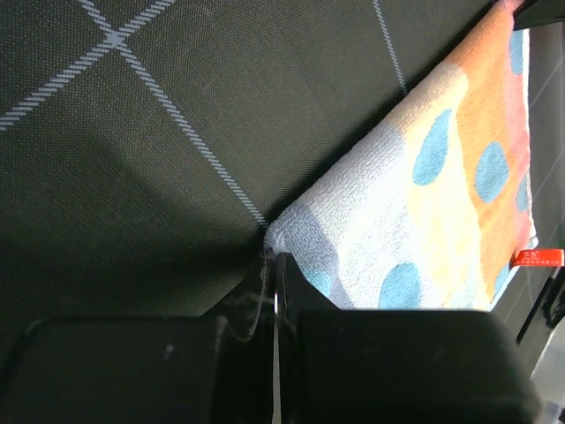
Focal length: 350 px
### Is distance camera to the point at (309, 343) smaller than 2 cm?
No.

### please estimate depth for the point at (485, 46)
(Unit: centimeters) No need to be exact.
It's roughly 21 cm from the lens.

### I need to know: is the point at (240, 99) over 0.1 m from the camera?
Yes.

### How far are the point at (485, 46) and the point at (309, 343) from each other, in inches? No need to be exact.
Somewhere around 10 in.

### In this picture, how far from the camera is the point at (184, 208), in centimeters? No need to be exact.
Around 13 cm.

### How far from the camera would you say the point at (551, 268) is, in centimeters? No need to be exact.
The camera is 47 cm from the point at (551, 268).

